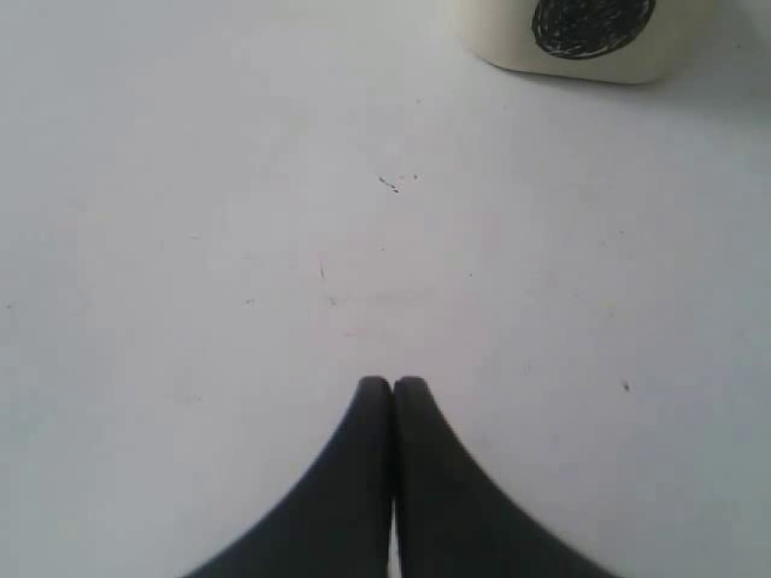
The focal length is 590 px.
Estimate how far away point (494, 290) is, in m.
0.28
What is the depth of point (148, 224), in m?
0.28
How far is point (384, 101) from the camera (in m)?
0.36
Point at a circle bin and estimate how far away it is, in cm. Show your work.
Position in the image: (590, 36)
Edges: (465, 42), (698, 42)
Size in the image = 698 − 465 = 233 px
Actual size ≈ 14.7 cm
Distance from the camera = focal length × actual size ÷ size in the image = 590 × 14.7 ÷ 233 = 37.2 cm
